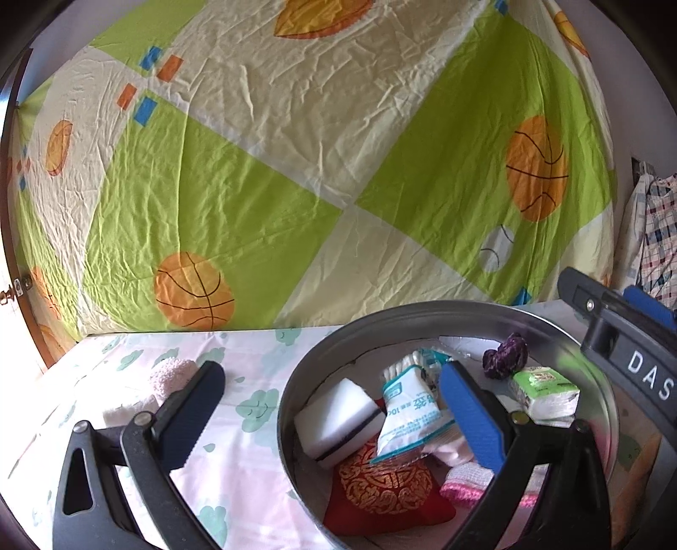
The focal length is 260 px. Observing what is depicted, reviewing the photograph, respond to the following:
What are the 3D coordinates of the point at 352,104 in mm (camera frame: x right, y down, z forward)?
(25, -212, 241)

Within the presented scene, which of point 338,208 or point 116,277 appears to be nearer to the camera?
point 338,208

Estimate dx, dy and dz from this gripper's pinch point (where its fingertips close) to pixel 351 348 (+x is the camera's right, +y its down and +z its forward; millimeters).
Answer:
(22, 28, 138)

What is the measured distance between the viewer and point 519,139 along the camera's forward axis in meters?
0.245

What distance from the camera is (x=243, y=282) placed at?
0.349 m

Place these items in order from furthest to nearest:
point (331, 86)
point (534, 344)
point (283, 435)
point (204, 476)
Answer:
point (331, 86)
point (534, 344)
point (204, 476)
point (283, 435)

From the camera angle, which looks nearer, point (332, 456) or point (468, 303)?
point (332, 456)

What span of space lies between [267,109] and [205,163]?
0.101 meters

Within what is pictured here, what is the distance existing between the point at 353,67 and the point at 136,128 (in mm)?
312

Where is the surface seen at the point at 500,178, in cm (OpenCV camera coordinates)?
(23.4, -15.3, 27.7)

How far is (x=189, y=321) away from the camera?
38.9 centimetres

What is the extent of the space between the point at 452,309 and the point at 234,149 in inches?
12.52

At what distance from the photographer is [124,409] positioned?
200 mm

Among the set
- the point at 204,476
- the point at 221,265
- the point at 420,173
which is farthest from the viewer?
the point at 221,265

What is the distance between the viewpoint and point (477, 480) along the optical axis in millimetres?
106

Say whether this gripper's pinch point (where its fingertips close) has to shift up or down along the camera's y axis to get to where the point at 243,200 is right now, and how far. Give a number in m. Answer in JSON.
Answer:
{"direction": "up", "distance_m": 0.143}

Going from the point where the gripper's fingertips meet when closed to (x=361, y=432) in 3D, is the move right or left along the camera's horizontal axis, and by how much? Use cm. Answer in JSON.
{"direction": "right", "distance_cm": 2.1}

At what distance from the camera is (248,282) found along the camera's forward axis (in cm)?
35.0

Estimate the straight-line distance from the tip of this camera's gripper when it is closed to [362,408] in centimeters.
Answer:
5.5

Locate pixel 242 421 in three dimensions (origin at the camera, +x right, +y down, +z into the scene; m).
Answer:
(-0.091, 0.136, 0.231)

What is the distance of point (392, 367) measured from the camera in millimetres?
218

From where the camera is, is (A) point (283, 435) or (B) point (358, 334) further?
(B) point (358, 334)

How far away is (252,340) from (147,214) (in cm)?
25.1

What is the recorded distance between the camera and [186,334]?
0.402m

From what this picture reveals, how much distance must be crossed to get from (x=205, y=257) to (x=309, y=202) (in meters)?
0.161

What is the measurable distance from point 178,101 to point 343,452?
0.423 metres

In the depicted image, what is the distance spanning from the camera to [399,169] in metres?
0.280
